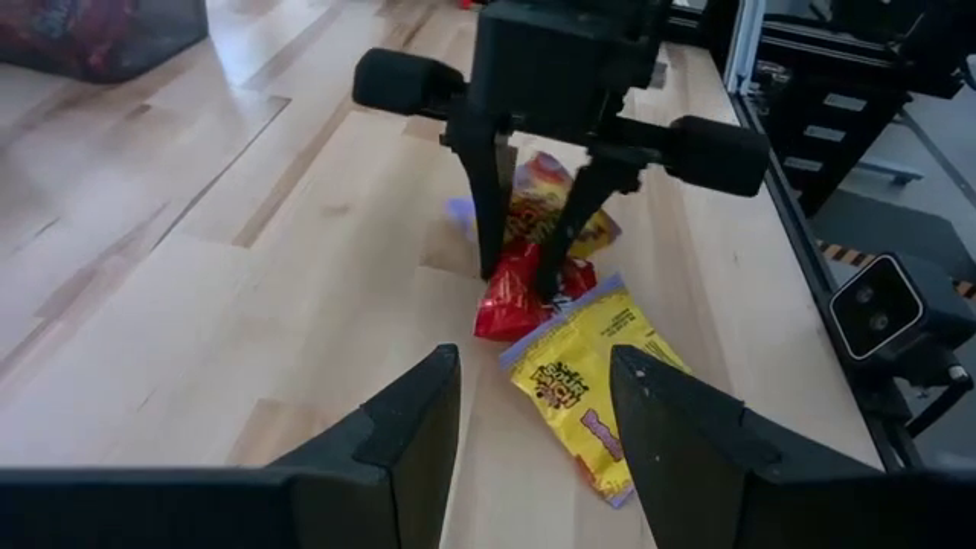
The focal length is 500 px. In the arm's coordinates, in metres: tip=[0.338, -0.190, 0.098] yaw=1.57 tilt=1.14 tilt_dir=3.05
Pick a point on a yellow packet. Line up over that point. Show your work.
Yellow packet: at (587, 388)
Where the gripper would land: (466, 523)
Error right in the image ≈ 0.047 m
Error up in the image ≈ 0.052 m
Image right, in the arm's axes = (cos(yaw), sin(yaw)) = (cos(1.57), sin(1.57)) = (0.001, 1.000)
Image up, in the arm's axes = (-sin(yaw), cos(yaw)) = (-1.000, 0.001)
Move = error right · image right + error up · image up = 0.047 · (0.001, 1.000) + 0.052 · (-1.000, 0.001) = (-0.052, 0.047) m
Target = tip + move = (0.338, -0.190) + (-0.052, 0.047) = (0.286, -0.143) m
Distance to move = √((-0.052)² + 0.047²) = 0.070 m
Lined up to begin with (within 0.02 m)? 0.070 ≥ 0.02, so no
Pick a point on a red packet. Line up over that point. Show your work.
Red packet: at (525, 302)
Where the gripper would land: (466, 523)
Error right in the image ≈ 0.022 m
Error up in the image ≈ 0.096 m
Image right, in the arm's axes = (cos(yaw), sin(yaw)) = (cos(1.57), sin(1.57)) = (0.001, 1.000)
Image up, in the arm's axes = (-sin(yaw), cos(yaw)) = (-1.000, 0.001)
Move = error right · image right + error up · image up = 0.022 · (0.001, 1.000) + 0.096 · (-1.000, 0.001) = (-0.096, 0.022) m
Target = tip + move = (0.338, -0.190) + (-0.096, 0.022) = (0.242, -0.168) m
Distance to move = √((-0.096)² + 0.022²) = 0.098 m
Lined up to begin with (within 0.02 m)? 0.098 ≥ 0.02, so no
